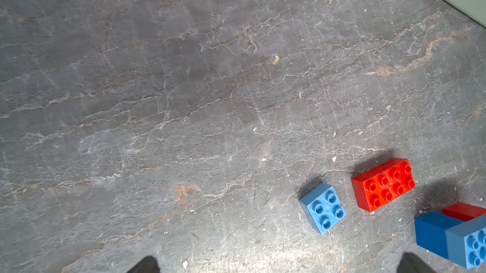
required jaw opening for the light-blue lego brick near x=322, y=206 (cm): 3.4
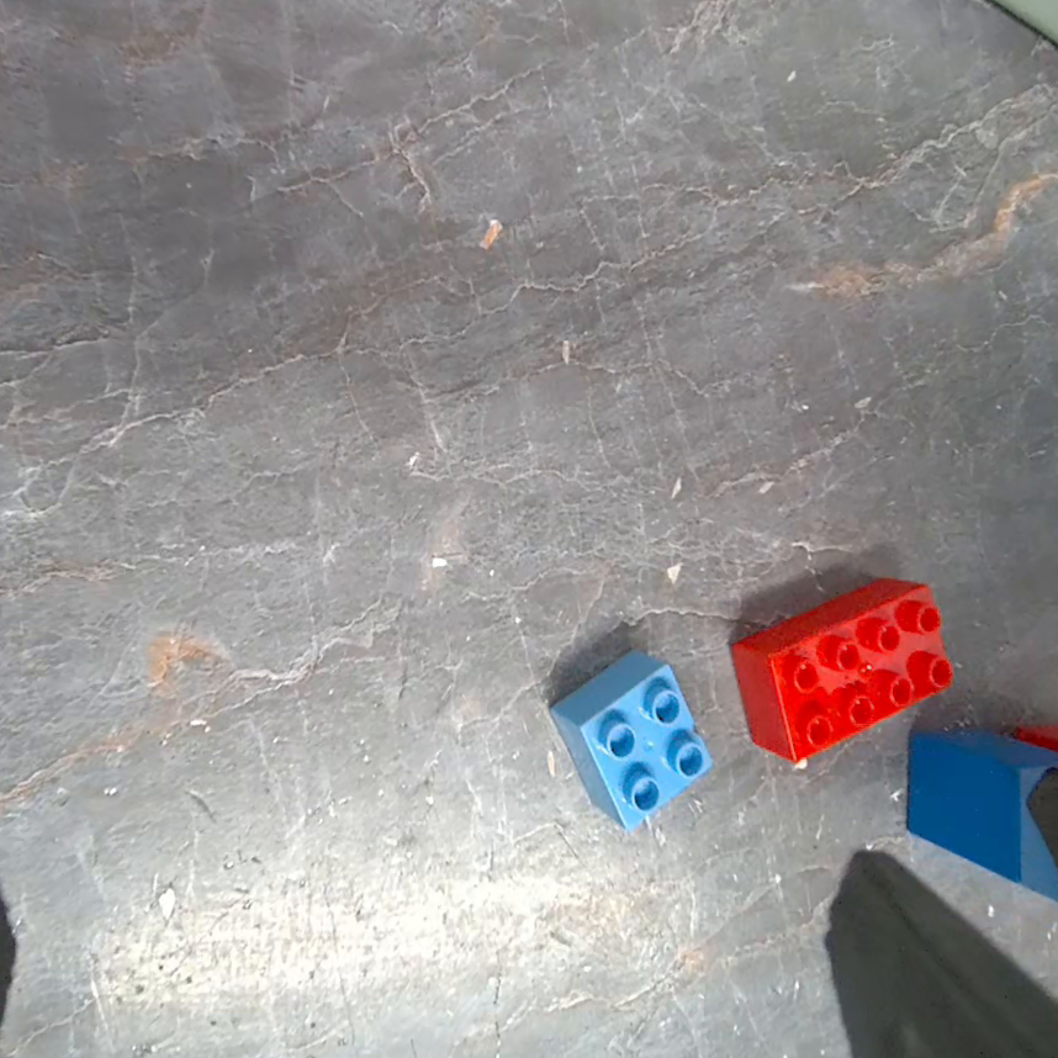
required jaw opening for the blue brick near x=638, y=751 (cm): 3.6
